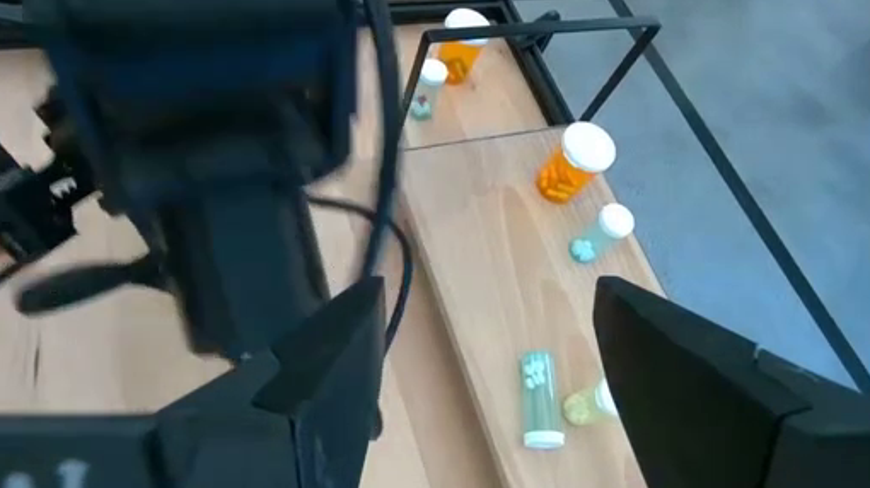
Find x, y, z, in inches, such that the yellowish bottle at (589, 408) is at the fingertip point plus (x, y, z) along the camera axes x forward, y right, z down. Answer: (11.6, 4.2, 5.1)
